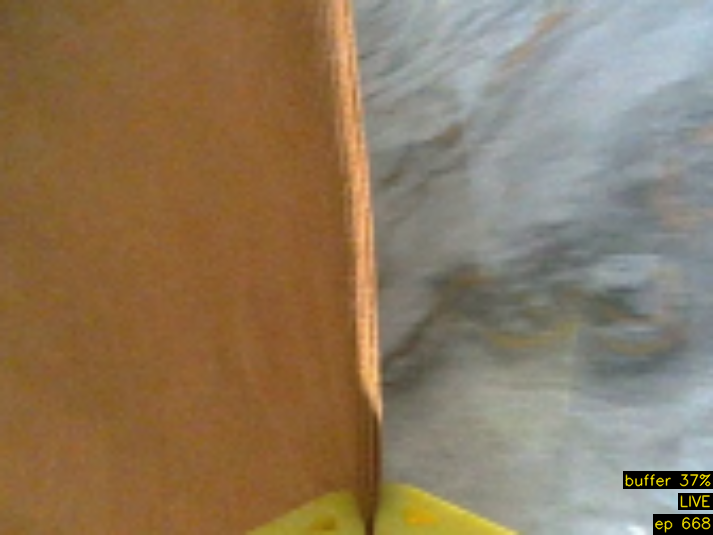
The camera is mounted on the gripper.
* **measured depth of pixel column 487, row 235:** 12.4cm
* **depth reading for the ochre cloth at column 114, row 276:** 15.0cm
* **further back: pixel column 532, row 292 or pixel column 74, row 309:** pixel column 74, row 309
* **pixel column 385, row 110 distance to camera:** 12.7cm
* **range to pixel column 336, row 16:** 12.6cm
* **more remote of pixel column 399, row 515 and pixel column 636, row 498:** pixel column 636, row 498
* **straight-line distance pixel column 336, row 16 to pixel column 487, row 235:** 5.5cm
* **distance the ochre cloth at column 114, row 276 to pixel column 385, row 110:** 7.8cm
